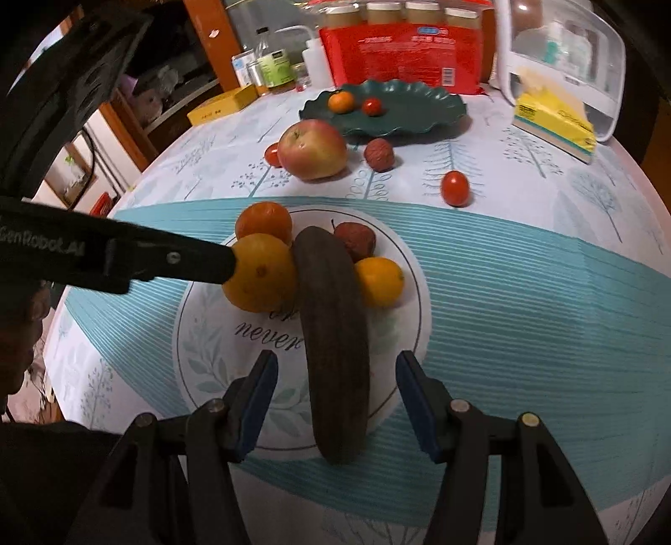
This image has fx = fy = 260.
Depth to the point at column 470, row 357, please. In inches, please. 5.4 in.
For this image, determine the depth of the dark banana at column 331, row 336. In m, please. 0.117 m.
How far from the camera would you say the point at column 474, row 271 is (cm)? 16.5 cm.
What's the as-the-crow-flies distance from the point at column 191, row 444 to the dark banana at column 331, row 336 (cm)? 7.7 cm.
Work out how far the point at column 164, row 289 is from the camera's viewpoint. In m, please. 0.219 m.
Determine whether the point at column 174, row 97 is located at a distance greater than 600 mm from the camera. Yes.
